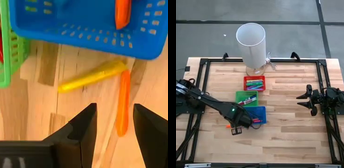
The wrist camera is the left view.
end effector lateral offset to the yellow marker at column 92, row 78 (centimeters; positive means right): -2.4
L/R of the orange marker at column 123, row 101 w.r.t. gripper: right
